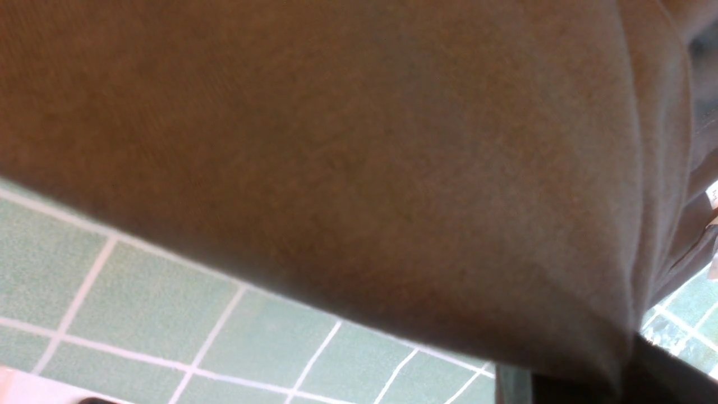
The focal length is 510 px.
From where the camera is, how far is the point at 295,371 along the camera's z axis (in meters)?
0.22

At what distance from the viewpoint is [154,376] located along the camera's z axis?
19.5 cm

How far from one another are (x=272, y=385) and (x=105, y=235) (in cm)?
9.7

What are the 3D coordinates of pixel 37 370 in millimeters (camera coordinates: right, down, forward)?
(-115, 55, 176)

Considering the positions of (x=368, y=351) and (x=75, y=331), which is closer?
(x=75, y=331)

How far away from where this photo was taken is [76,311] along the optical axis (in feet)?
0.56

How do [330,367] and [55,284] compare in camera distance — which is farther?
[330,367]

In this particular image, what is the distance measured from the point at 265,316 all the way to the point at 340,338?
0.122 feet

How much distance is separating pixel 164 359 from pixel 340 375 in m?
0.08

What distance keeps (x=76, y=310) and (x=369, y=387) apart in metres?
0.13

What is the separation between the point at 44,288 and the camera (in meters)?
0.16

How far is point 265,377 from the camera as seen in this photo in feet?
0.71

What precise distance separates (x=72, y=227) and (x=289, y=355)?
0.10 metres

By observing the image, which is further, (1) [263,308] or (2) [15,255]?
(1) [263,308]

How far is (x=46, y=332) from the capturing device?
0.560 feet

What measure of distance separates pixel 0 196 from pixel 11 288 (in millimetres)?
33

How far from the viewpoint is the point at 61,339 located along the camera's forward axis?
0.570 ft

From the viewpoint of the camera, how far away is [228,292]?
7.40 inches

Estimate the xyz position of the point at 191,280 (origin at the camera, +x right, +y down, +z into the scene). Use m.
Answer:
(-0.063, 0.025, 0.180)

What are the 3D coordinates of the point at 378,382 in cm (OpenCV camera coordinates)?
(0.5, 8.1, 24.2)

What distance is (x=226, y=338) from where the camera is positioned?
0.650 feet
